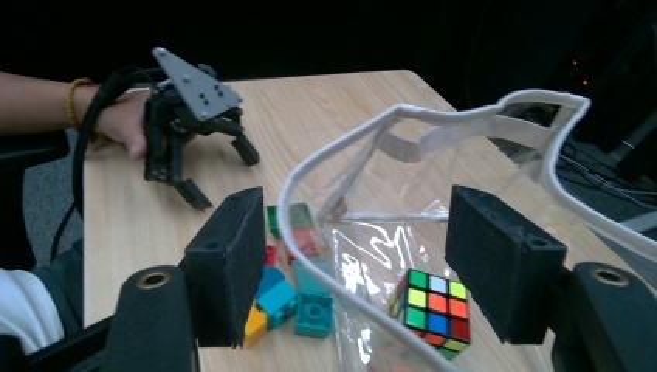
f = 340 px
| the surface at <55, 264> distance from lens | 382 mm |
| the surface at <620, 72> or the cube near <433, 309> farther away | the surface at <620, 72> |
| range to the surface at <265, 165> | 446 mm |
